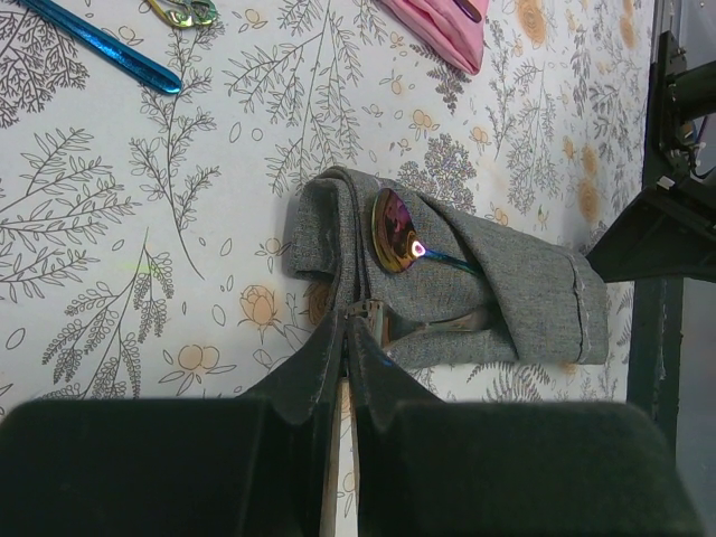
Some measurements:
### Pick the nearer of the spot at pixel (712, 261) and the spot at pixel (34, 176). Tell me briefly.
The spot at pixel (34, 176), it seems.

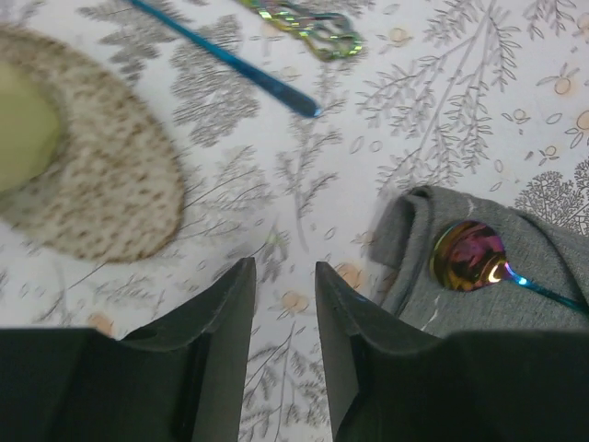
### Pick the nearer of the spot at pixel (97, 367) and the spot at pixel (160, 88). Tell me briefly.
The spot at pixel (97, 367), it seems.

